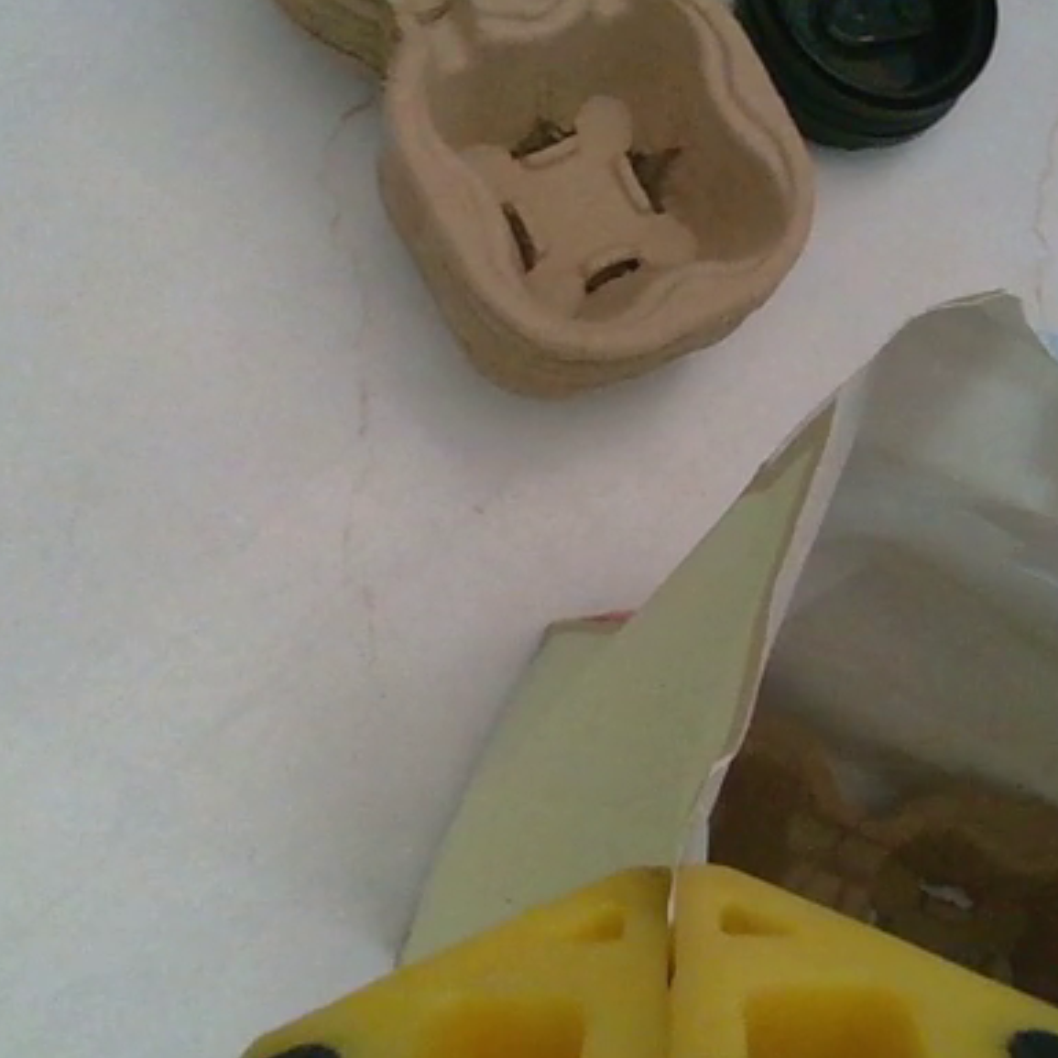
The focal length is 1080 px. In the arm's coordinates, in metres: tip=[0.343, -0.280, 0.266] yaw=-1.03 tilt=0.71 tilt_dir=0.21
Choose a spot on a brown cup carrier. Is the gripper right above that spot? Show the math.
Brown cup carrier: pixel (594, 169)
Where the gripper would land: (455, 807)
Error right in the image ≈ 0.034 m
Error up in the image ≈ 0.190 m
Image right, in the arm's axes = (cos(yaw), sin(yaw)) = (cos(-1.03), sin(-1.03)) = (0.515, -0.857)
Image up, in the arm's axes = (-sin(yaw), cos(yaw)) = (0.857, 0.515)
Move = error right × image right + error up × image up = 0.034 × (0.515, -0.857) + 0.190 × (0.857, 0.515) = (0.180, 0.069) m
Goal = tip + move = (0.343, -0.280) + (0.180, 0.069) = (0.523, -0.211) m
Distance to move = √(0.180² + 0.069²) = 0.193 m
Lined up (within 0.02 m)? 0.193 ≥ 0.02, so no
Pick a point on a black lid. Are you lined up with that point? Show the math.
Black lid: pixel (864, 4)
Where the gripper would land: (455, 807)
Error right in the image ≈ 0.134 m
Error up in the image ≈ 0.275 m
Image right, in the arm's axes = (cos(yaw), sin(yaw)) = (cos(-1.03), sin(-1.03)) = (0.515, -0.857)
Image up, in the arm's axes = (-sin(yaw), cos(yaw)) = (0.857, 0.515)
Move = error right × image right + error up × image up = 0.134 × (0.515, -0.857) + 0.275 × (0.857, 0.515) = (0.305, 0.027) m
Goal = tip + move = (0.343, -0.280) + (0.305, 0.027) = (0.648, -0.253) m
Distance to move = √(0.305² + 0.027²) = 0.306 m
Lined up (within 0.02 m)? 0.306 ≥ 0.02, so no
